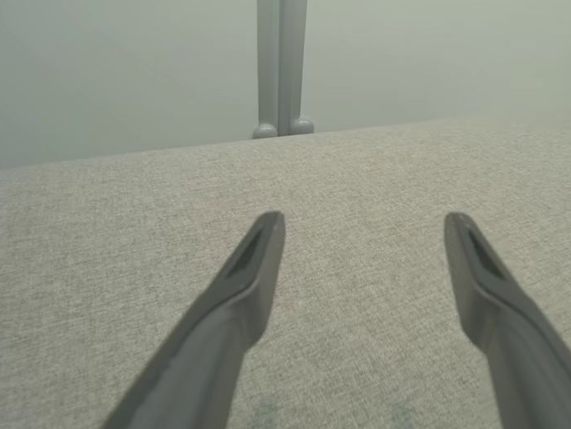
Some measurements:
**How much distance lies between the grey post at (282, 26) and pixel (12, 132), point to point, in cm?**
Just about 37.2 cm.

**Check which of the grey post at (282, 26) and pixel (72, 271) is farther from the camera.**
The grey post at (282, 26) is more distant.

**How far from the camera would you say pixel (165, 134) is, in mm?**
The depth is 608 mm.

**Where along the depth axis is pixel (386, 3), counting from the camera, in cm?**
Looks like 60.8 cm.

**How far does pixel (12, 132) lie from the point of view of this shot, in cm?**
About 54.3 cm.

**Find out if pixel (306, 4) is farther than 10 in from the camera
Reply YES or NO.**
YES

